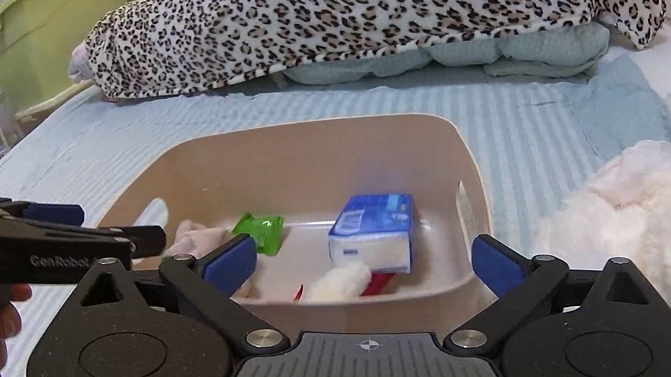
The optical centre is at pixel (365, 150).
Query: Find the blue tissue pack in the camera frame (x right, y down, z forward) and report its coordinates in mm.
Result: (5, 55, 275)
